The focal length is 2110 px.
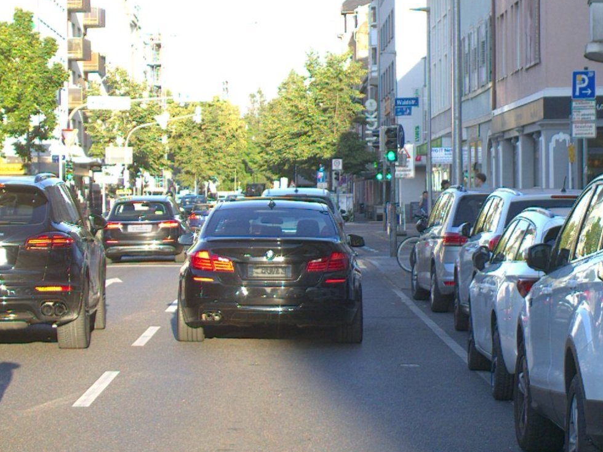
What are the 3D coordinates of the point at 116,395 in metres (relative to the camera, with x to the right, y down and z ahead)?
(-1.41, 1.28, 16.03)

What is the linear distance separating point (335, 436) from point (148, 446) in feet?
4.29

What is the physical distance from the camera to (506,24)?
66.7 m

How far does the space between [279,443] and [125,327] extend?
10.9m

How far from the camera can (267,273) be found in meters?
20.6

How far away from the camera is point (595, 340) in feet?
31.4

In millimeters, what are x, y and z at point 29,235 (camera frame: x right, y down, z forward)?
(-2520, 88, 19494)

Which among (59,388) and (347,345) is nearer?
(59,388)

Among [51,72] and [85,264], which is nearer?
[85,264]

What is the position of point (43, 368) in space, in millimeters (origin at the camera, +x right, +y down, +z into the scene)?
(-2256, 1241, 18433)

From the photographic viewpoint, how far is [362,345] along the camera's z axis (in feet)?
69.6

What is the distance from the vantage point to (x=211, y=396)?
632 inches

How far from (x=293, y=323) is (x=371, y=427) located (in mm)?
6289

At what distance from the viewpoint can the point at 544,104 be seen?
55579mm

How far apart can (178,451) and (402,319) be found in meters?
13.7

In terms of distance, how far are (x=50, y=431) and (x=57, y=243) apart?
20.4 feet

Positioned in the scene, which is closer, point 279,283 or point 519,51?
point 279,283

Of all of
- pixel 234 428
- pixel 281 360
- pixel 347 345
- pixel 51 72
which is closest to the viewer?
pixel 234 428

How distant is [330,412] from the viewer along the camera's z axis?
49.3ft

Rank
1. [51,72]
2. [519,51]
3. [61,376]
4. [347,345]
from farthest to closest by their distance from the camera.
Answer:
[51,72], [519,51], [347,345], [61,376]

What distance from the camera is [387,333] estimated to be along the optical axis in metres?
23.2

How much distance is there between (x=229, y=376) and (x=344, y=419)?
3.42 meters

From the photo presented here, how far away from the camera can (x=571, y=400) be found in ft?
34.6
